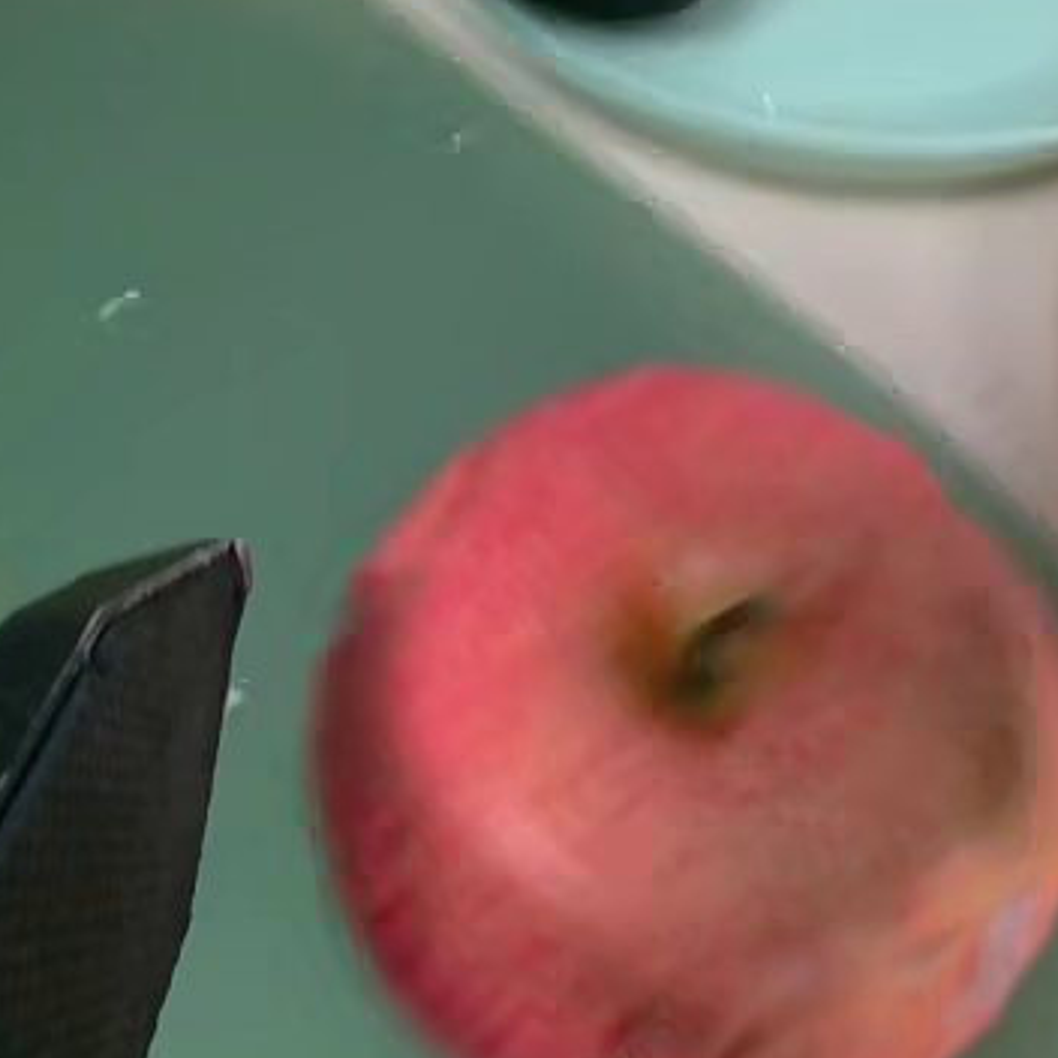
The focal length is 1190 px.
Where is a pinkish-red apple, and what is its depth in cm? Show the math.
Location: (707, 728)
Edge pixels: (423, 497), (969, 1043)
Size in the image = √((969 - 423)² + (1043 - 497)²) = 772 px
Actual size ≈ 7.4 cm
Depth = focal length × actual size / size in the image = 1190 × 7.4 / 772 = 11.4 cm
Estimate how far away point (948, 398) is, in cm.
20.5
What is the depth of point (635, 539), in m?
0.117
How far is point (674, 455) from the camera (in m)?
0.122
